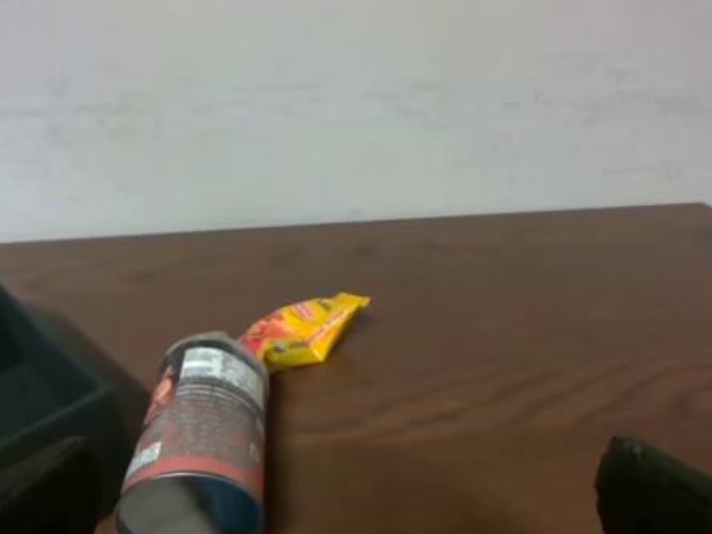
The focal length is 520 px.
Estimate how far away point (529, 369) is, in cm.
38.0
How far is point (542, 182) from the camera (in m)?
0.607
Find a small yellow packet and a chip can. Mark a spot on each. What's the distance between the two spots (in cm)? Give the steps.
Small yellow packet: pixel (291, 339), depth ~ 37.3 cm
Chip can: pixel (191, 510), depth ~ 23.2 cm
Offset in the image plane ~ 7.0 cm
Depth offset = 37.3 - 23.2 = 14.1 cm
Distance = sqrt(offset in the image plane**2 + depth offset**2) = sqrt(7.0**2 + 14.1**2) = 15.7 cm
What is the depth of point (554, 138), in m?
0.582
